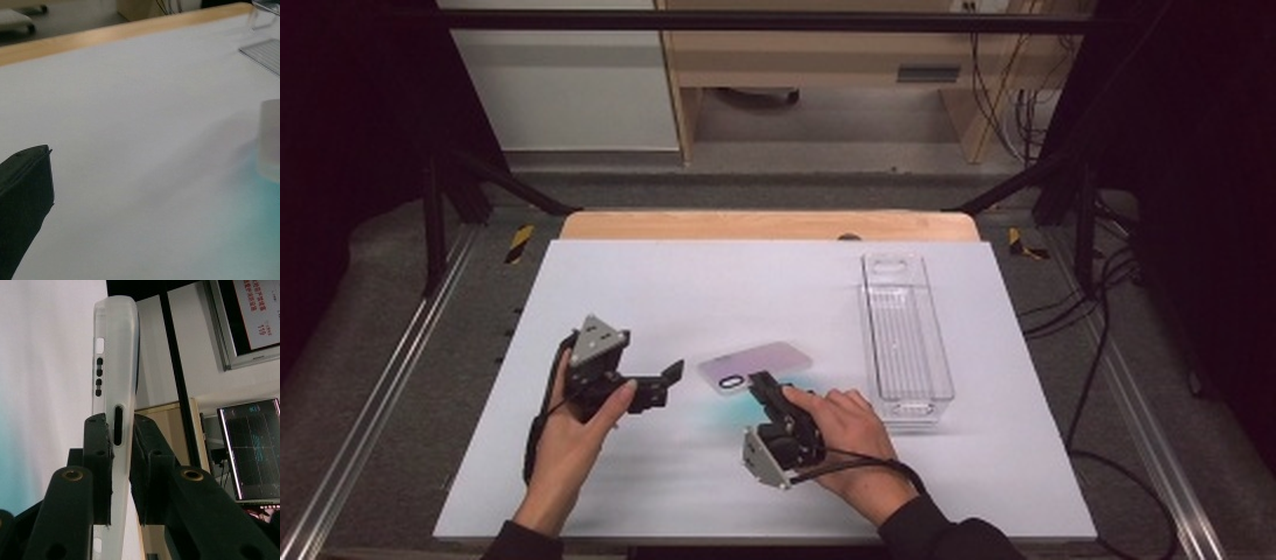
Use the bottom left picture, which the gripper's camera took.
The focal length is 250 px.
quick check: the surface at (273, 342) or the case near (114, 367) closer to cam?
The case near (114, 367)
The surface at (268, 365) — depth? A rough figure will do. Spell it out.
One hundred thirty-eight centimetres
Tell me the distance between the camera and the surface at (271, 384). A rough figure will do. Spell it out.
One hundred forty-three centimetres
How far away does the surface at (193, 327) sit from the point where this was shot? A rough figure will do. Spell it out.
One hundred forty-eight centimetres
